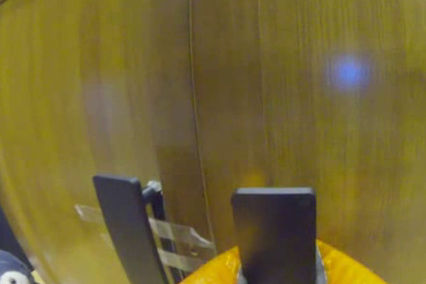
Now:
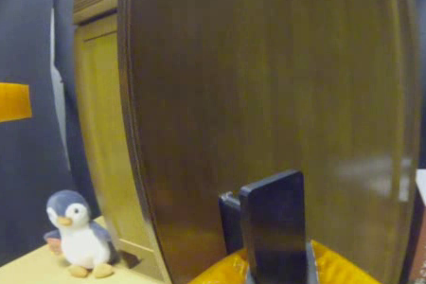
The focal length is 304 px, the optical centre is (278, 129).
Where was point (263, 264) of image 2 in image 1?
on the gripper
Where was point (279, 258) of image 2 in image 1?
on the gripper
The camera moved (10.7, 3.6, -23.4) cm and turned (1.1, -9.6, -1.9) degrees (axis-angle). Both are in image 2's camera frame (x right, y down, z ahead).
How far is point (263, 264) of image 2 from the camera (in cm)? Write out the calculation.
Match in image 1: it moves with the camera, so can't triangulate
Depth by eye ~ 10.9 cm
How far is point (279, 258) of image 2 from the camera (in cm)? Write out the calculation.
Match in image 1: it moves with the camera, so can't triangulate
Depth by eye ~ 11.5 cm
